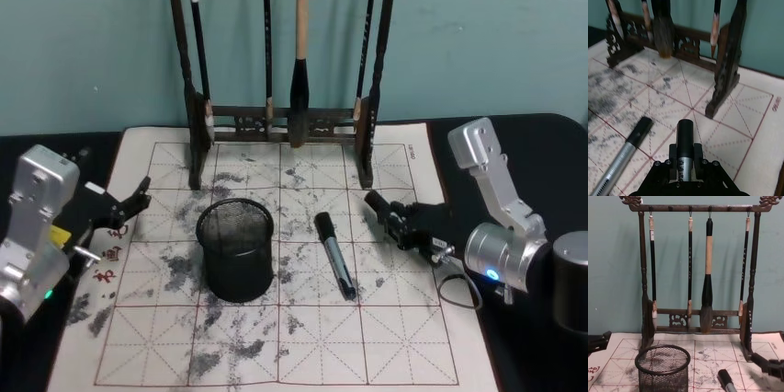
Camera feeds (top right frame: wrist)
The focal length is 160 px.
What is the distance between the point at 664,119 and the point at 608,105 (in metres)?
0.107

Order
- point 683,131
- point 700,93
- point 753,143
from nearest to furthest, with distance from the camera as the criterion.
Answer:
point 683,131 → point 753,143 → point 700,93

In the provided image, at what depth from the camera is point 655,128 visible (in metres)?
0.239

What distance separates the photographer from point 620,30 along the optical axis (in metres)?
0.307

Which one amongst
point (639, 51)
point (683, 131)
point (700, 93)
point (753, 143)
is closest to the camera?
point (683, 131)

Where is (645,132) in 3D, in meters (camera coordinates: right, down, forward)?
(-0.057, 0.049, 0.224)

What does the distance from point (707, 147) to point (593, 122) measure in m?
0.183

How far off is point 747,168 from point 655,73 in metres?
0.236

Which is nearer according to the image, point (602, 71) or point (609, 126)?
point (609, 126)

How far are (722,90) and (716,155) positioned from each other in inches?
3.64

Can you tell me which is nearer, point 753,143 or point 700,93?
point 753,143

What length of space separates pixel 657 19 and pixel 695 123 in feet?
0.517

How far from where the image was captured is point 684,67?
34.0cm

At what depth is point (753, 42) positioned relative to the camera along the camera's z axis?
0.995ft

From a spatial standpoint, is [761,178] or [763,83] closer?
[761,178]

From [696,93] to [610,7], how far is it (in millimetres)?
214

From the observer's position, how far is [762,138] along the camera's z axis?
0.223m

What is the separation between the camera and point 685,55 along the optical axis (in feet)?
0.865

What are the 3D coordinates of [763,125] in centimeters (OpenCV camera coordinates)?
(11.2, 4.0, 23.6)

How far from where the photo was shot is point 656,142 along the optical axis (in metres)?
0.224

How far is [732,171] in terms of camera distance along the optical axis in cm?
19.4

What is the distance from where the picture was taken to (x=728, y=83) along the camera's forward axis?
24.2 centimetres

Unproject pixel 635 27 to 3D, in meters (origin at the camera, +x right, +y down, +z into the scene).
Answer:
(-0.098, -0.137, 0.305)
